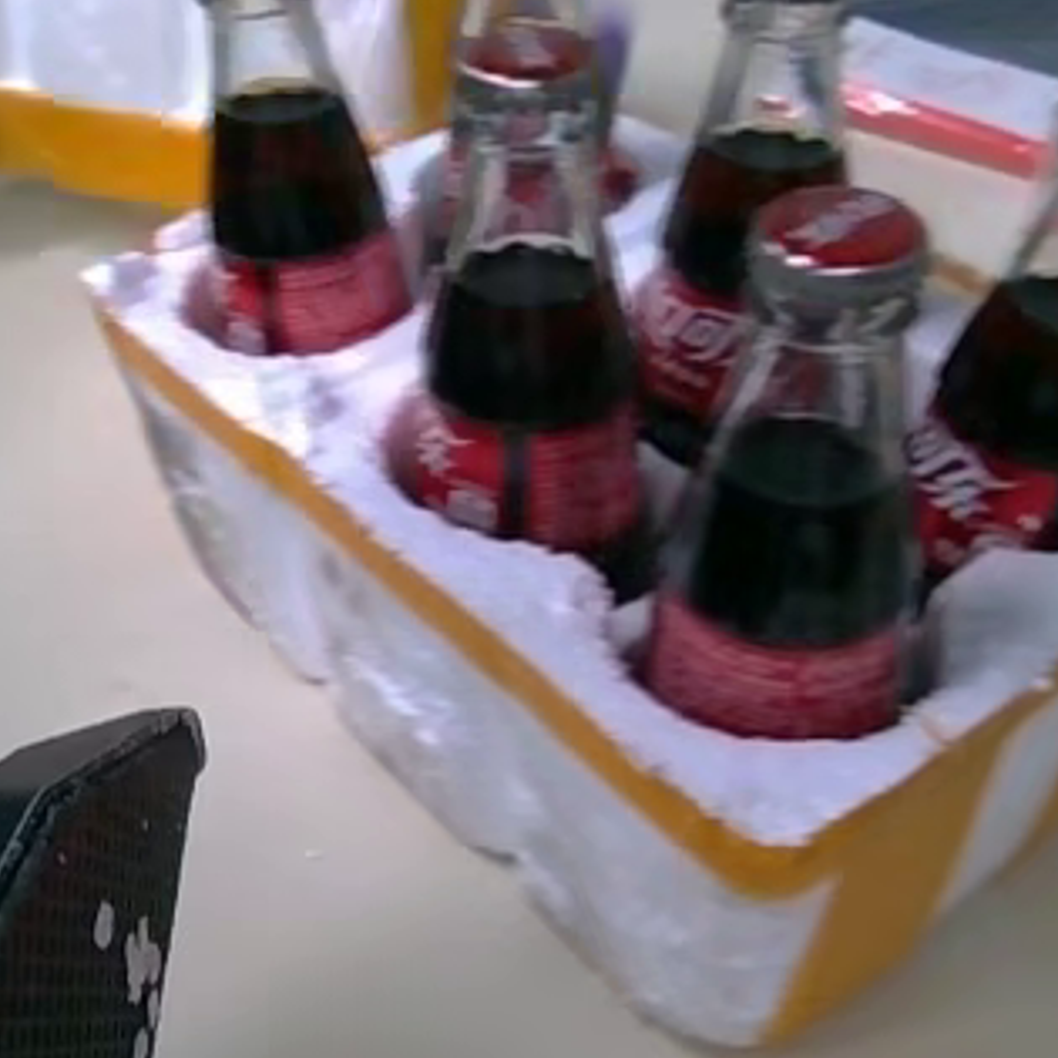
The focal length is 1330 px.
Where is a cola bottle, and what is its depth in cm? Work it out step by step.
Location: (787, 586)
Edge pixels: (769, 738), (807, 188)
Size in pixels = sqrt((807 - 769)^2 + (738 - 188)^2) = 551 px
True size ≈ 9.6 cm
Distance from the camera = focal length * true size / size in pixels = 1330 * 9.6 / 551 = 23.2 cm
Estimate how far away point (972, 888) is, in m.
0.31
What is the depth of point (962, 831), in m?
0.28
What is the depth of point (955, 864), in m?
0.29
